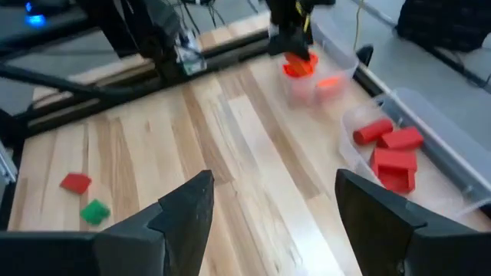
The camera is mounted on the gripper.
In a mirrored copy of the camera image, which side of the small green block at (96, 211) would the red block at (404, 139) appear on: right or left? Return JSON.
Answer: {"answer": "left"}
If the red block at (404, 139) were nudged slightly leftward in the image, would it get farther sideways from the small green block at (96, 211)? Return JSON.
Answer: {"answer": "no"}
